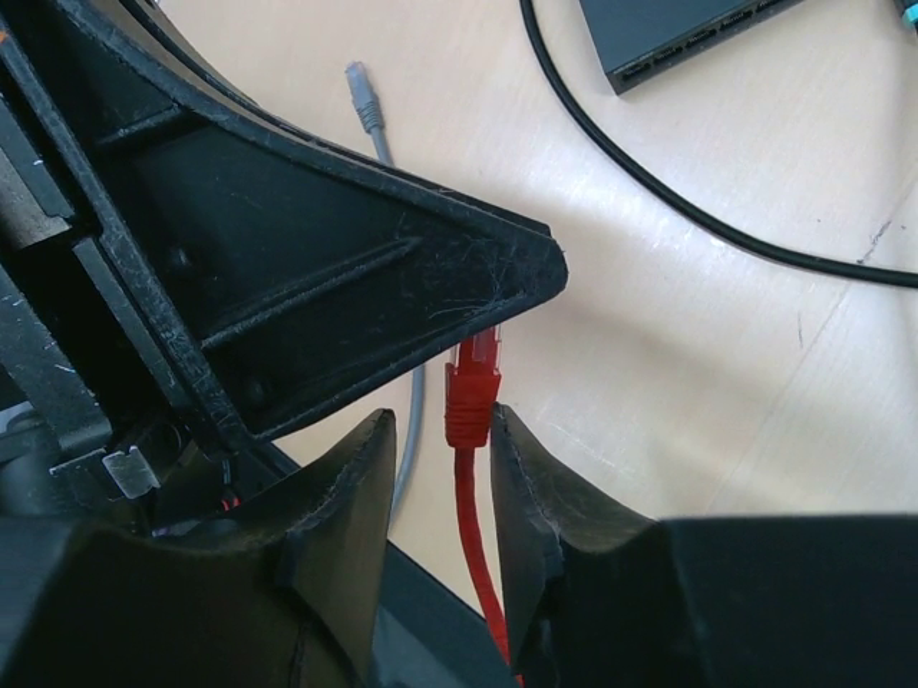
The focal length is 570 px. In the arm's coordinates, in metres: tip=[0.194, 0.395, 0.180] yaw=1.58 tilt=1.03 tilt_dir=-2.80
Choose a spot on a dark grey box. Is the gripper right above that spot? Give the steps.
Dark grey box: at (641, 36)
Where the gripper would land: (442, 421)
Gap right in the picture: about 0.034 m
Gap up in the picture: about 0.160 m
Picture right, in the arm's axes = (cos(yaw), sin(yaw)) = (cos(1.58), sin(1.58)) = (-0.009, 1.000)
Picture up, in the arm's axes = (-sin(yaw), cos(yaw)) = (-1.000, -0.009)
Move = gap right * picture right + gap up * picture up = 0.034 * (-0.009, 1.000) + 0.160 * (-1.000, -0.009) = (-0.160, 0.033) m
Goal = tip + move = (0.194, 0.395) + (-0.160, 0.033) = (0.034, 0.428) m
Length of the move = sqrt((-0.160)^2 + 0.033^2) = 0.163 m
Lined up (within 0.02 m)? 0.163 >= 0.02, so no
